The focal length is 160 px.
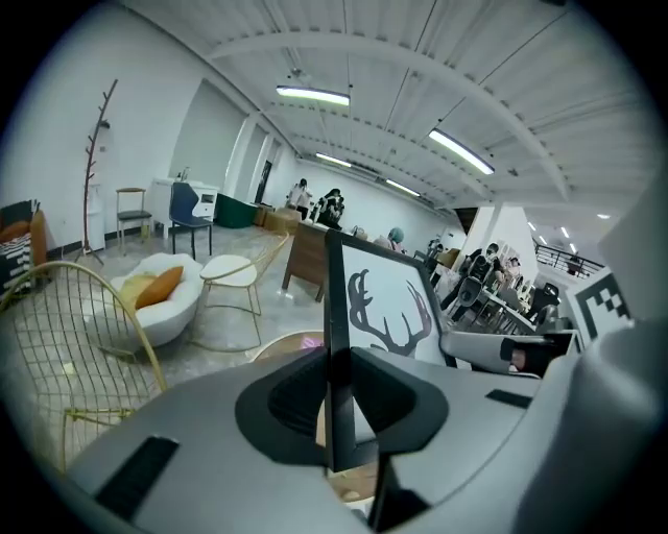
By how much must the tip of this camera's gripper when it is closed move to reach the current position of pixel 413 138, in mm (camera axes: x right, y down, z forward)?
(1502, -2545, 2215)

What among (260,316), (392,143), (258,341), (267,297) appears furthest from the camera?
(392,143)

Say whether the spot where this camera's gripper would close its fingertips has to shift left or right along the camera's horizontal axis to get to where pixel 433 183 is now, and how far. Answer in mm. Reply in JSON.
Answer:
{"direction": "right", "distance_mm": 2760}

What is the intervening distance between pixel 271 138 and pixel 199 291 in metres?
4.770

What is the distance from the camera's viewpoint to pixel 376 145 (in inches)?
124.08

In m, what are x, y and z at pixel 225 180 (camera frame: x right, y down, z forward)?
(-2.524, -2.030, 2.966)

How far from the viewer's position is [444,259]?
3682 mm

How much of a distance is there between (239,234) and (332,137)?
10.881 ft

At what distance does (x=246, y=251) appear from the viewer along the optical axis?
7.230 feet

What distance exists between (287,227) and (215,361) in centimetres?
355.7

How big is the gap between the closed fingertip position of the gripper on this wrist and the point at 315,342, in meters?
0.499

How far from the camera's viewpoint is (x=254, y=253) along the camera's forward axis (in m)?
2.222

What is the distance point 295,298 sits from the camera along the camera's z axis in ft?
5.193

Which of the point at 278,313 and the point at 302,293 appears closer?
the point at 278,313

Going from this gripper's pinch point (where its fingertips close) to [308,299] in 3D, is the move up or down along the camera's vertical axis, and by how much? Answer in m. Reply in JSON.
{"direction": "down", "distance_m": 0.287}

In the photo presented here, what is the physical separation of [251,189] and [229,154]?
123.7cm

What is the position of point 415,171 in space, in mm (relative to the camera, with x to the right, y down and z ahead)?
(2181, -2606, 3590)

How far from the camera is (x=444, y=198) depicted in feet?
13.537

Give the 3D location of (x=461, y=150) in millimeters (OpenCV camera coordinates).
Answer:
(1805, -1674, 1564)

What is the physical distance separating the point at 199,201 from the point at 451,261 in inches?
214.65

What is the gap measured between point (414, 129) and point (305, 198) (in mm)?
3140

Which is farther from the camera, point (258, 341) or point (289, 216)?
point (289, 216)

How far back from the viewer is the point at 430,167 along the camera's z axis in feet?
9.889

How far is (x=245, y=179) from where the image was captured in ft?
11.507

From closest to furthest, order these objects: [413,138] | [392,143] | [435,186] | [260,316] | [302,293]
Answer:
[260,316], [302,293], [413,138], [392,143], [435,186]

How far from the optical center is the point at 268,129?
3203 mm

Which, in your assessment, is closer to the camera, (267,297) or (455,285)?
(267,297)
